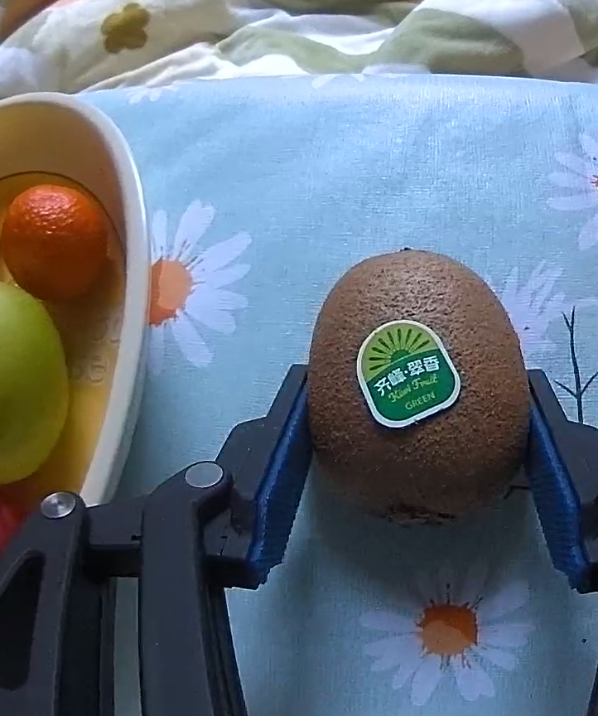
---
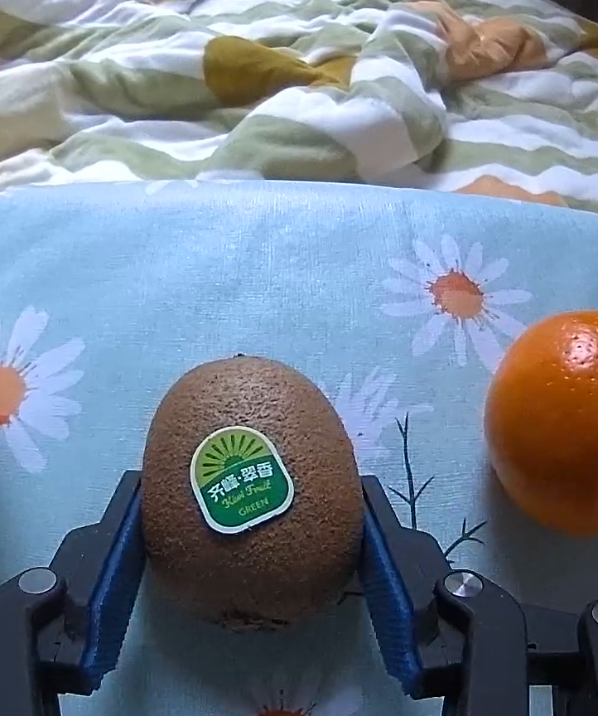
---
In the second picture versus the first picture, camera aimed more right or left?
Right.
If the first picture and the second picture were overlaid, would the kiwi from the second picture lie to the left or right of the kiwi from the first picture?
Left.
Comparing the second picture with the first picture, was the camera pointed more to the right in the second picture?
Yes.
